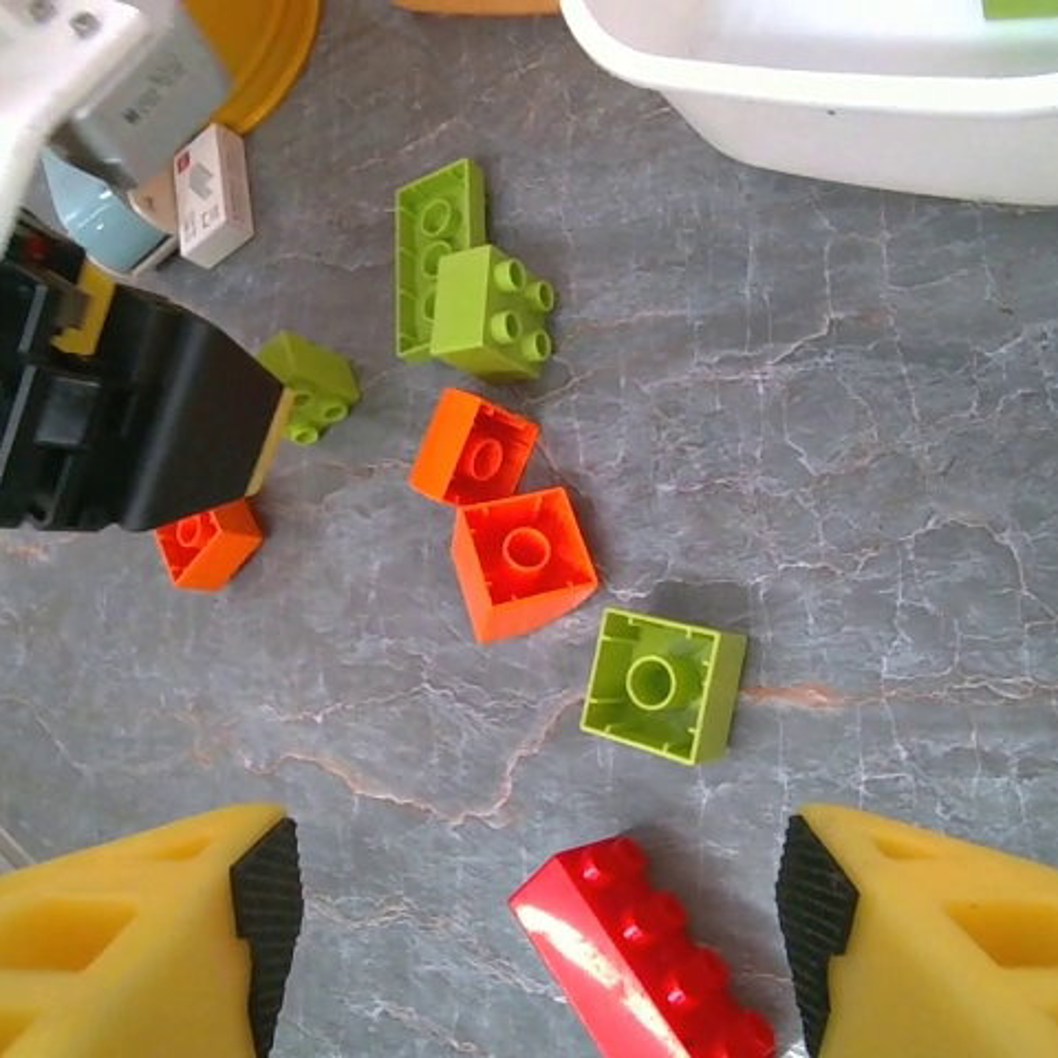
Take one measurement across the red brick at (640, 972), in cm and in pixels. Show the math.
Actual span ≈ 3.3 cm
Opposite edges: (580, 1017), (692, 935)
Span in pixels = sqrt((692 - 580)^2 + (1017 - 935)^2) = 139 px
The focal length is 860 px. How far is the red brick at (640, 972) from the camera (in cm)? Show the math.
Distance = focal length * actual span / span in pixels = 860 * 3.3 / 139 = 20.4 cm
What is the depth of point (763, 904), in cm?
20.7
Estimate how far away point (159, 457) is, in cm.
22.5
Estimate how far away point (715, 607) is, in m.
0.227
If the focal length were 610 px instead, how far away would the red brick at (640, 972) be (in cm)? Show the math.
Distance = focal length * actual span / span in pixels = 610 * 3.3 / 139 = 14.5 cm
